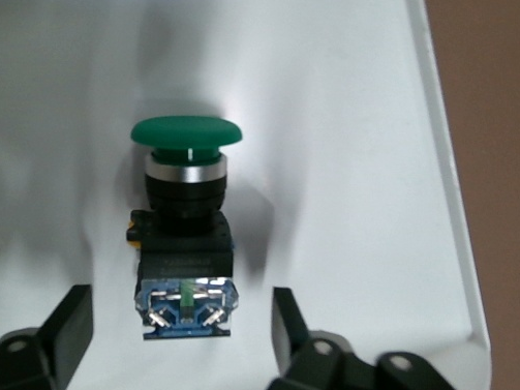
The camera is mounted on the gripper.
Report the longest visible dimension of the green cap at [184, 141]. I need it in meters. 0.038 meters
